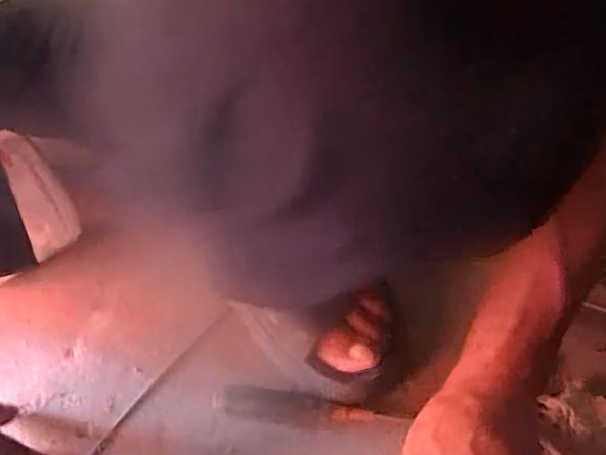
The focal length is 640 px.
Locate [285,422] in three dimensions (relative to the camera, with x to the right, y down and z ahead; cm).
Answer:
(-1.4, 14.9, 46.3)

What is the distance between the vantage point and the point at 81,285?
20.53 inches

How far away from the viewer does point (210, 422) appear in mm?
467

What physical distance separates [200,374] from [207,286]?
3.00 inches

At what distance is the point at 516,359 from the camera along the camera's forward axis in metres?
0.360

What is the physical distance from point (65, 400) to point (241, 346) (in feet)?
0.464

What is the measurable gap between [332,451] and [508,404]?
148mm

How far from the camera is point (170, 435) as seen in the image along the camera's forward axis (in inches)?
18.05

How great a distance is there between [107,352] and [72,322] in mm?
41

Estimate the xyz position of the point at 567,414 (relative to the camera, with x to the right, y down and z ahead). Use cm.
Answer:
(19.9, 14.5, 47.4)

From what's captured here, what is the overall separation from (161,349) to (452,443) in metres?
0.258

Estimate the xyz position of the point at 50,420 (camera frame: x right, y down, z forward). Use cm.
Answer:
(-19.1, 14.7, 45.9)

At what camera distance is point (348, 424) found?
45.8cm

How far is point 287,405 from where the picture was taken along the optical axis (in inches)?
18.50

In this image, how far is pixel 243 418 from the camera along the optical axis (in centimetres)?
46.5

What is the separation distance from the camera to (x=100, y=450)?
44.3cm

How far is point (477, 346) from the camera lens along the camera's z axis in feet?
1.190
